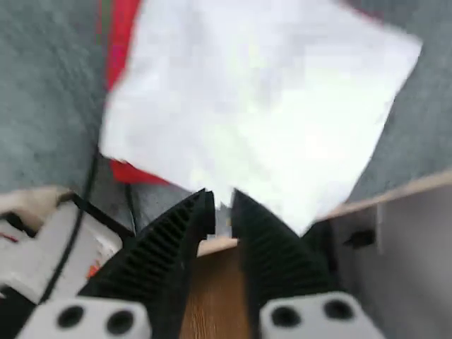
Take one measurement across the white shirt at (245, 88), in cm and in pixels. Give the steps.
Physical size ≈ 19.6 cm
Endpoints: (130, 43), (377, 141)
Size in pixels = √((377 − 130)² + (141 − 43)²) = 266 px
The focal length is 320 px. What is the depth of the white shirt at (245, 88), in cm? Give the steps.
Distance from the camera = focal length × physical size ÷ size in pixels = 320 × 19.6 ÷ 266 = 23.6 cm
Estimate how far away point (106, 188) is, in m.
0.26
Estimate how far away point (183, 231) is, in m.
0.11
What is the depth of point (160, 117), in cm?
23.1
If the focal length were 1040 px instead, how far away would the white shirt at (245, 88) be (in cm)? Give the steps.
Distance from the camera = focal length × physical size ÷ size in pixels = 1040 × 19.6 ÷ 266 = 76.6 cm
